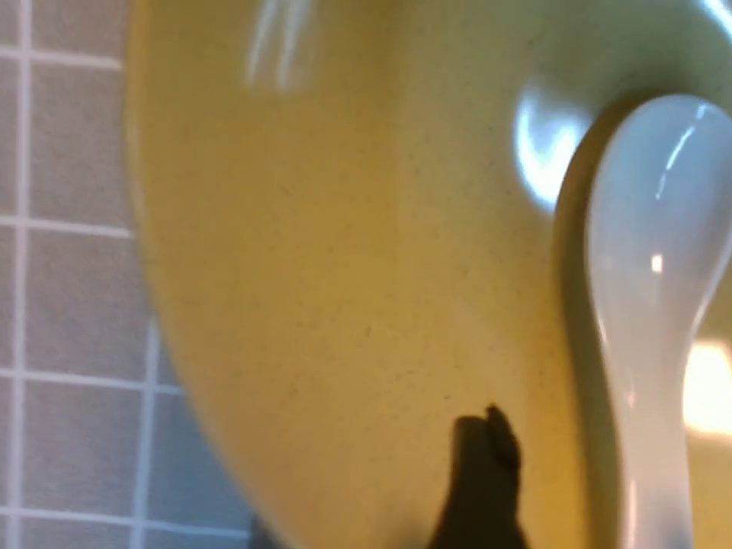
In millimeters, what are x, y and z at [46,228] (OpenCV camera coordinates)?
(-93, -13, 205)

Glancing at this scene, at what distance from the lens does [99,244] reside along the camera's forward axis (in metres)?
0.206

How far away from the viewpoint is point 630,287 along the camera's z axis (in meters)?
0.170

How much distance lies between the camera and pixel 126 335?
21.1 cm

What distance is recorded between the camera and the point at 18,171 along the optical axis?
20.2 cm

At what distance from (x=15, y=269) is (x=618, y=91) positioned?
176 mm

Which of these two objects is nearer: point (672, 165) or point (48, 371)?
point (672, 165)

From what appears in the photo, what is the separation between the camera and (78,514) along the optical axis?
222mm

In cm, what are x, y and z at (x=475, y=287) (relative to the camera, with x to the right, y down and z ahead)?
(2.6, 0.3, 16.6)

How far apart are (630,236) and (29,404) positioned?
0.596 ft

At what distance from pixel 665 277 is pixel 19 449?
19.6 cm

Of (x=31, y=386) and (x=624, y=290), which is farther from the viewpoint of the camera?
(x=31, y=386)

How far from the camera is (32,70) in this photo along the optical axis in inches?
7.75

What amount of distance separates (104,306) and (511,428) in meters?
0.125

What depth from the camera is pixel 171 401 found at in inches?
8.45

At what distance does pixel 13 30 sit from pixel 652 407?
0.198 m

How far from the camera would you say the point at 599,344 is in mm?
170

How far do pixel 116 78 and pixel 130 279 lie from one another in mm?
58

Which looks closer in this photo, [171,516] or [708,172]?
[708,172]

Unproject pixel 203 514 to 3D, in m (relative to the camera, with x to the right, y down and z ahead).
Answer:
(-0.052, 0.077, 0.222)

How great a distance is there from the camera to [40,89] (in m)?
0.198
